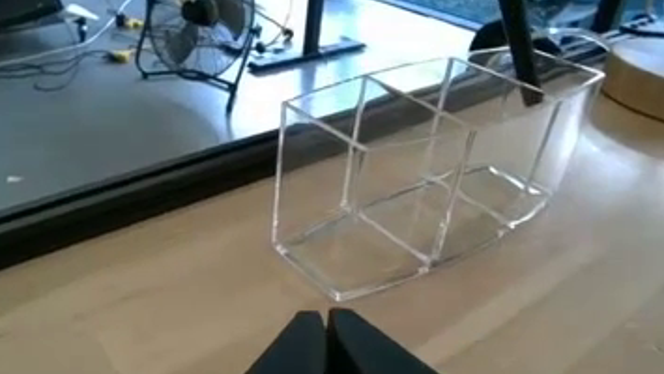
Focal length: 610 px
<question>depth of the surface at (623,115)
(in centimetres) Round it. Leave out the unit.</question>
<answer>53</answer>
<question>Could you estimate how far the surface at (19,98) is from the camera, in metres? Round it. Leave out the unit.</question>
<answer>2.26</answer>
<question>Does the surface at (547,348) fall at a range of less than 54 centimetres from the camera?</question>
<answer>Yes.</answer>
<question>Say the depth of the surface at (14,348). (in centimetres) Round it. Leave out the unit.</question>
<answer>22</answer>
